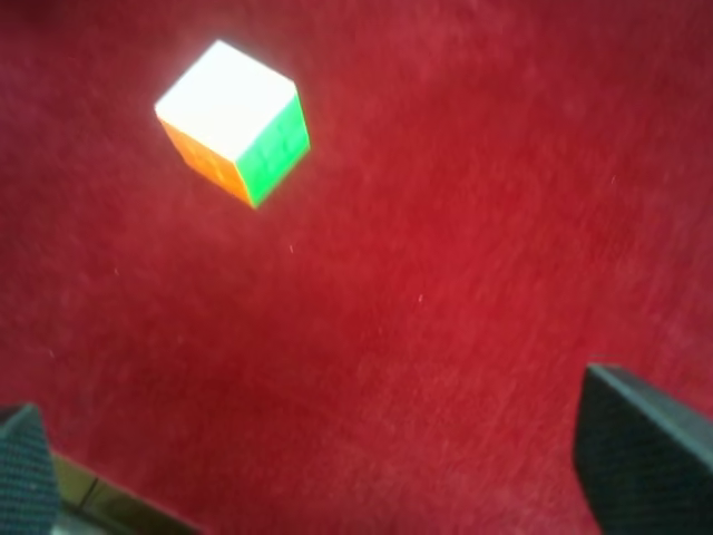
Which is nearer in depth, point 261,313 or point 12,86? point 261,313
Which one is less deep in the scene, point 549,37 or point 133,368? point 133,368
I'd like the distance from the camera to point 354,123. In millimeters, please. 424 mm
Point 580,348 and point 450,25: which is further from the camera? point 450,25
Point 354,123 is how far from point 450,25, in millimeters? 97 mm
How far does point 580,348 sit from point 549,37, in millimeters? 209 mm
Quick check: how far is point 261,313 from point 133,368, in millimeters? 73 mm
